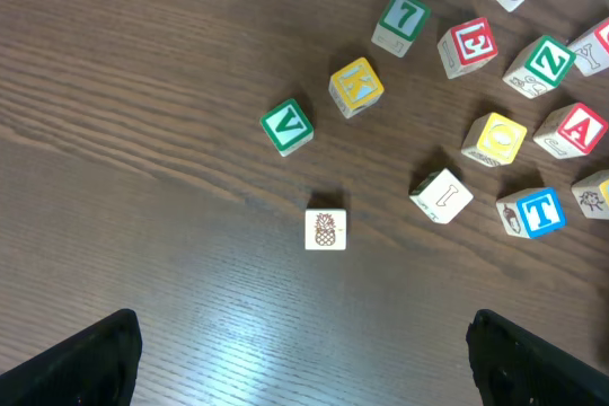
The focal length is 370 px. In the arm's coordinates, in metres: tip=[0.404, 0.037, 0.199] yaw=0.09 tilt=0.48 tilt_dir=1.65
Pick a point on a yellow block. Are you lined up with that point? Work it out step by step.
Yellow block: pixel (503, 133)
Spot straight below the gripper: (298, 250)
Gap right in the picture ≈ 0.150 m
Gap up in the picture ≈ 0.091 m
Picture right, in the arm's axes = (cos(yaw), sin(yaw)) = (cos(0.09), sin(0.09)) = (0.996, 0.090)
Picture up, in the arm's axes = (-sin(yaw), cos(yaw)) = (-0.090, 0.996)
Move = gap right × picture right + gap up × picture up = 0.150 × (0.996, 0.090) + 0.091 × (-0.090, 0.996) = (0.141, 0.104) m
New position = tip + move = (0.404, 0.037) + (0.141, 0.104) = (0.545, 0.141) m
Distance to move = √(0.141² + 0.104²) = 0.175 m
Lined up (within 0.02 m)? 0.175 ≥ 0.02, so no
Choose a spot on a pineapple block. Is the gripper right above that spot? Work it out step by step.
Pineapple block: pixel (325, 237)
Spot straight below the gripper: (298, 250)
Gap right in the picture ≈ 0.019 m
Gap up in the picture ≈ 0.012 m
Picture right, in the arm's axes = (cos(yaw), sin(yaw)) = (cos(0.09), sin(0.09)) = (0.996, 0.090)
Picture up, in the arm's axes = (-sin(yaw), cos(yaw)) = (-0.090, 0.996)
Move = gap right × picture right + gap up × picture up = 0.019 × (0.996, 0.090) + 0.012 × (-0.090, 0.996) = (0.018, 0.014) m
New position = tip + move = (0.404, 0.037) + (0.018, 0.014) = (0.422, 0.051) m
Distance to move = √(0.018² + 0.014²) = 0.023 m
Lined up (within 0.02 m)? 0.023 ≥ 0.02, so no
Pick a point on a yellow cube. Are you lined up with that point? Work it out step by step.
Yellow cube: pixel (355, 85)
Spot straight below the gripper: (298, 250)
Gap right in the picture ≈ 0.040 m
Gap up in the picture ≈ 0.125 m
Picture right, in the arm's axes = (cos(yaw), sin(yaw)) = (cos(0.09), sin(0.09)) = (0.996, 0.090)
Picture up, in the arm's axes = (-sin(yaw), cos(yaw)) = (-0.090, 0.996)
Move = gap right × picture right + gap up × picture up = 0.040 × (0.996, 0.090) + 0.125 × (-0.090, 0.996) = (0.029, 0.128) m
New position = tip + move = (0.404, 0.037) + (0.029, 0.128) = (0.433, 0.165) m
Distance to move = √(0.029² + 0.128²) = 0.131 m
Lined up (within 0.02 m)? 0.131 ≥ 0.02, so no
